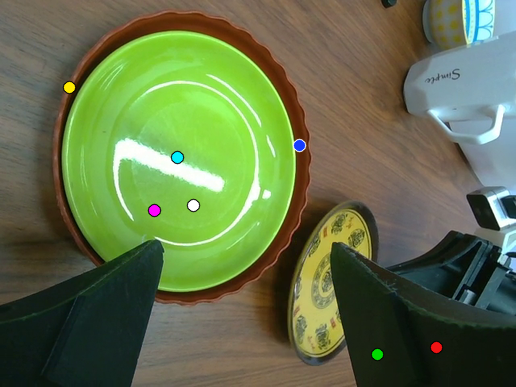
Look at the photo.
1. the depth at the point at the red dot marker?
2.4 inches
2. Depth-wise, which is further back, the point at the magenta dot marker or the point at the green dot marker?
The point at the magenta dot marker
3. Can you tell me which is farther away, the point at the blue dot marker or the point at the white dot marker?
The point at the blue dot marker
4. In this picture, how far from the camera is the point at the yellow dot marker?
5.4 inches
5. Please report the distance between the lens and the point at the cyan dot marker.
7.4 inches
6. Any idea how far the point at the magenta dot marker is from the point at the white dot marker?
1.0 inches
